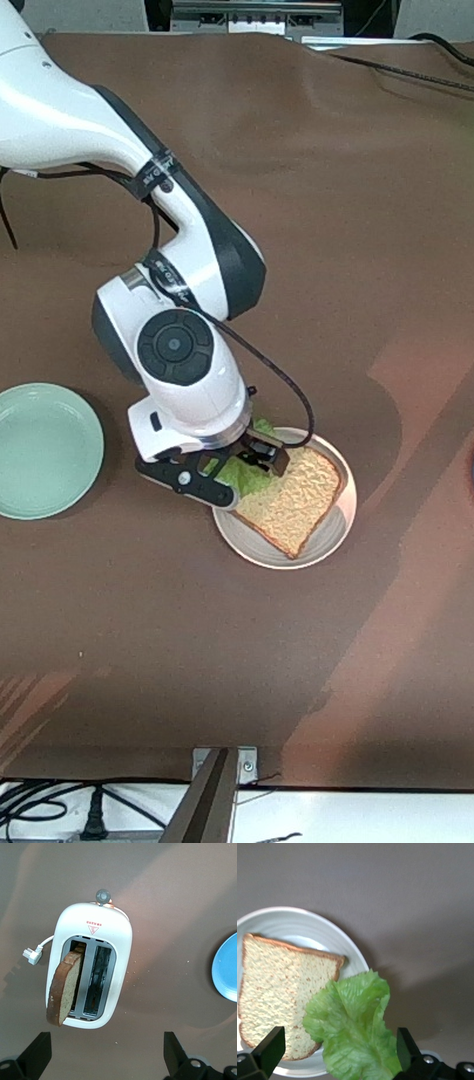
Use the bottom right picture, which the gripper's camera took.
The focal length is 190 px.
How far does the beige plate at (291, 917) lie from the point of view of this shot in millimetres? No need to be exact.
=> 204
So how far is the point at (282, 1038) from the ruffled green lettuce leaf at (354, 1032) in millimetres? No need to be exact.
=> 72
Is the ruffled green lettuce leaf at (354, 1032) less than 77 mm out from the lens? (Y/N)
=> N
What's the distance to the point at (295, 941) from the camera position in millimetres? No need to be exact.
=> 220
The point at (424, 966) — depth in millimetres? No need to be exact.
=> 215
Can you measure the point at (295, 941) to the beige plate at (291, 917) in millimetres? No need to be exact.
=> 30
